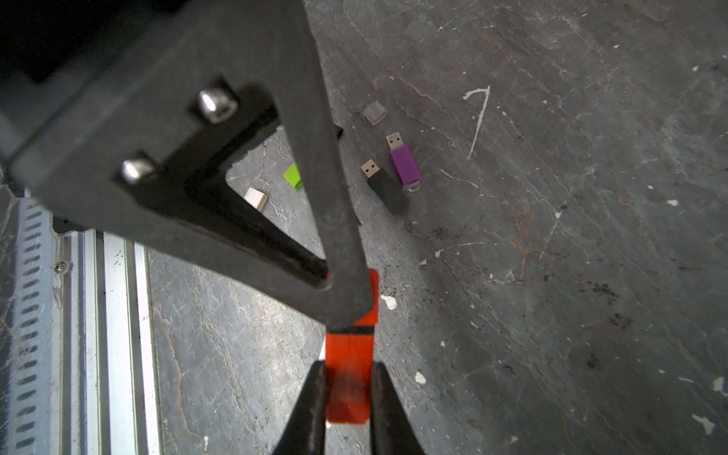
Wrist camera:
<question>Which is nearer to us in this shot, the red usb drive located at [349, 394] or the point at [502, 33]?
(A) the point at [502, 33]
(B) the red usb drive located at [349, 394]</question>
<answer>B</answer>
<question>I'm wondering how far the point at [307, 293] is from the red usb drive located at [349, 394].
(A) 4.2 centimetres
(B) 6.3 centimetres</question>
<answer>A</answer>
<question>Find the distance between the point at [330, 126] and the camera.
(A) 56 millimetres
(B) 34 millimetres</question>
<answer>A</answer>
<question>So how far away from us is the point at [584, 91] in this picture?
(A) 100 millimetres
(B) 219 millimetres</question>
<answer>B</answer>
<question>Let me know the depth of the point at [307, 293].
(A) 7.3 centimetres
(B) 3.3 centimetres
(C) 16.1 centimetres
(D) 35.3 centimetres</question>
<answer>A</answer>
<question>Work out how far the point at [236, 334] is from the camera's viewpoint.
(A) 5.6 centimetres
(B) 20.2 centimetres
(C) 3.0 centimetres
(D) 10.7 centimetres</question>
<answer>B</answer>
